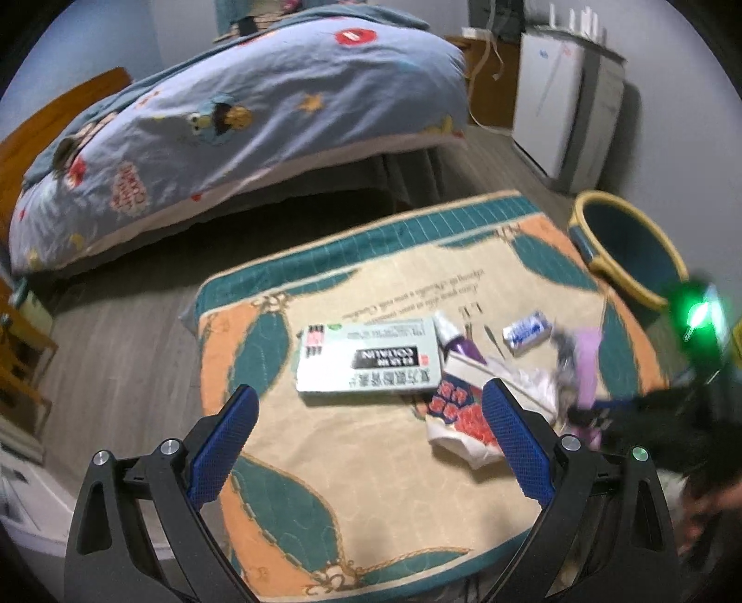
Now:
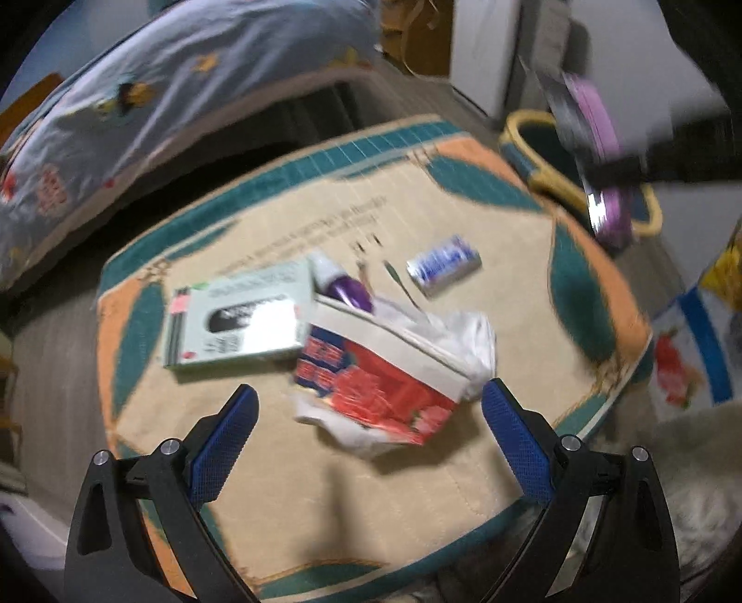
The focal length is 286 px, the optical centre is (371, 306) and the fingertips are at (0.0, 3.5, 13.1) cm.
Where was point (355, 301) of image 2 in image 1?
[470, 355]
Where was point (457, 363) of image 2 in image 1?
[545, 406]
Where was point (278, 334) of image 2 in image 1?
[412, 376]
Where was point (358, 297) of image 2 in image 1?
[473, 353]
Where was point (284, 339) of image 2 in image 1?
[417, 380]
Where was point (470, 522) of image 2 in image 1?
[529, 521]
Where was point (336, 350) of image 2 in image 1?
[462, 392]
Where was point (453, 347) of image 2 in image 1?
[535, 394]
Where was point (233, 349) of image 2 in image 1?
[373, 384]
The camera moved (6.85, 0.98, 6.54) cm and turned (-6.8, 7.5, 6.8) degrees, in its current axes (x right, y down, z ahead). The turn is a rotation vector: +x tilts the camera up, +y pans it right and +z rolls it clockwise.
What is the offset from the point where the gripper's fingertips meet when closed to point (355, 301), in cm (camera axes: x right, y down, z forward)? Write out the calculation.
Match in image 1: (470, 355)
Lens distortion: too large to triangulate
Estimated depth ≈ 18.6 cm
Right of the camera = (x − centre x) × depth / focal length = (355 − 371) × 18.6 / 286 = -1.0 cm
Down from the camera = (y − centre y) × depth / focal length = (301 − 306) × 18.6 / 286 = -0.3 cm
From the fingertips = (right, down, depth) − fingertips = (-1.0, -0.3, 18.6) − (0.0, 3.5, 13.1) = (-1.0, -3.8, 5.5) cm
Between the fingers? no
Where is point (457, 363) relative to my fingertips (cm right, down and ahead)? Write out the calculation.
Match in image 1: (545, 406)
Lens distortion: too large to triangulate
Estimated depth ≈ 13.0 cm
Right of the camera ≈ 4.1 cm
Down from the camera ≈ 2.7 cm
From the fingertips = (right, down, depth) − fingertips = (4.1, 2.7, 13.0) − (0.0, 3.5, 13.1) = (4.1, -0.8, -0.1) cm
Between the fingers? maybe
